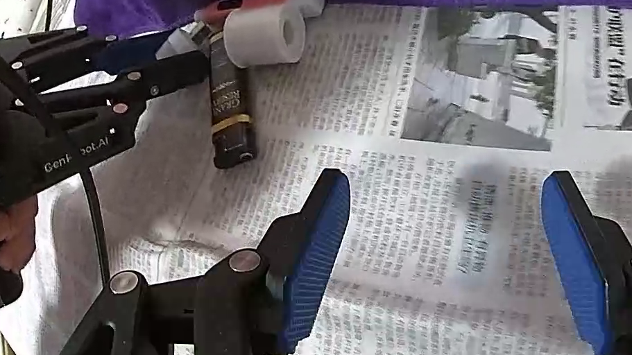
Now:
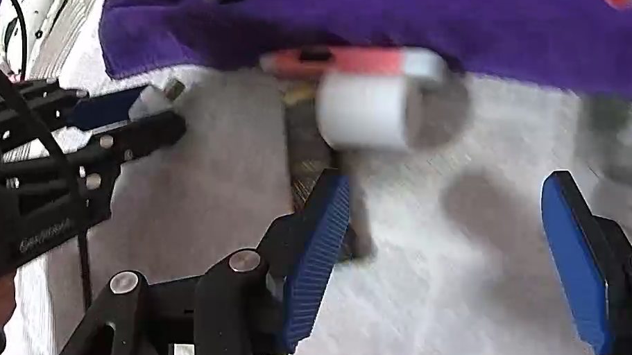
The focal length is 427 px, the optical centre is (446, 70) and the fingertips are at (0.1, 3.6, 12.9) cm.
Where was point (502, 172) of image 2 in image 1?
[363, 73]
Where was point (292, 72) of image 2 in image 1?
[213, 18]
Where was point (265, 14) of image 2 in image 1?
out of view
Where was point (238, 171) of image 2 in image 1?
[177, 104]
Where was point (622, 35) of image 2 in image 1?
out of view
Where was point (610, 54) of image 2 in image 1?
out of view
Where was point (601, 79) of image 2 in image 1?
out of view
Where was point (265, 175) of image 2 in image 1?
[195, 103]
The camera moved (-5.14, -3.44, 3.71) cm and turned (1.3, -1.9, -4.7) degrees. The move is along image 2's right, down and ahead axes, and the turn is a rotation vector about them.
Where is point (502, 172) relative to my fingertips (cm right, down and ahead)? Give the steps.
Same point in image 1: (363, 73)
Lens distortion: small
With the camera's turn undone = (363, 73) rotated by (-1.3, 1.9, 4.7) degrees = (377, 76)
Shift in x = 377 - 502 = -125 px
Pixels from centre = 377 - 446 = -69 px
Depth = (focal length · move right - pixels from centre · move ahead) / shift = (427 · (-5.14) - (-69) · 3.71) / (-125) = (-2194.78 - (-255.99)) / (-125) = -1938.79 / (-125) = 15.5 cm
Right of the camera = (x - centre x) · depth / focal length = (502 - 446) · 15.5 / 427 = 2.0 cm
Down from the camera = (y - centre y) · depth / focal length = (172 - 70) · 15.5 / 427 = 3.7 cm
From the fingertips = (right, down, depth) - fingertips = (2.0, 3.7, 15.5) - (0.1, 3.6, 12.9) = (1.9, 0.1, 2.6) cm
Between the fingers? no
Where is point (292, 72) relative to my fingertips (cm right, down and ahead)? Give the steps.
Same point in image 1: (213, 18)
Lens distortion: too large to triangulate
Estimated depth ≈ 18.1 cm
Right of the camera ≈ -6.9 cm
Down from the camera ≈ 0.1 cm
From the fingertips = (right, down, depth) - fingertips = (-6.9, 0.1, 18.1) - (0.1, 3.6, 12.9) = (-7.0, -3.5, 5.2) cm
Between the fingers? no
